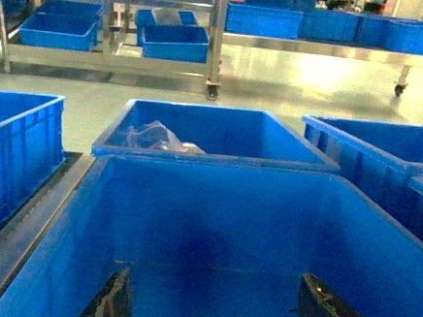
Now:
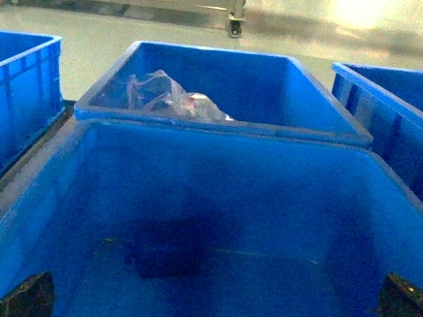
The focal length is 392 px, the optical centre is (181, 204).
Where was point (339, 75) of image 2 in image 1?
[308, 124]
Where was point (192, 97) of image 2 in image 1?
[183, 145]
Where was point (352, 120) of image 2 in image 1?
[322, 155]
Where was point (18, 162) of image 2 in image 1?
[29, 202]
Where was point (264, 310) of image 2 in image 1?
[260, 314]
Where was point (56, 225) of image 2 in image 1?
[88, 234]
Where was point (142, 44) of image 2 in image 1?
[136, 101]
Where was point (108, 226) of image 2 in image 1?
[119, 249]
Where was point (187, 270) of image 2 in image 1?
[192, 283]
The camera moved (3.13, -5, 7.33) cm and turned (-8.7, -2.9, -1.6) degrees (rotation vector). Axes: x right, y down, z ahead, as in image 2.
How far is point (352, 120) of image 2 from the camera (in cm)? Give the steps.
Match in image 1: (322, 155)
Lens distortion: small
With the camera's turn undone = (322, 155) rotated by (8.7, 2.9, 1.6) degrees = (352, 96)
Disparity in y = 96 - 120 = -24 px
Pixels from centre = 96 - 204 = -108 px
Depth = (focal length * move down - pixels from centre * move ahead) / disparity = (392 * (-5) - (-108) * 7.33) / (-24) = (-1960 - (-791.64)) / (-24) = -1168.36 / (-24) = 48.7 cm
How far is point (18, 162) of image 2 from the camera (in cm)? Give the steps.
Match in image 1: (29, 202)
Lens distortion: small
With the camera's turn undone = (29, 202) rotated by (8.7, 2.9, 1.6) degrees = (51, 139)
Disparity in x = 51 - 18 = 33 px
Pixels from centre = 51 - 181 = -130 px
Depth = (focal length * move right - pixels from centre * move ahead) / disparity = (392 * 3.13 - (-130) * 7.33) / 33 = (1226.96 - (-952.9)) / 33 = 2179.86 / 33 = 66.1 cm
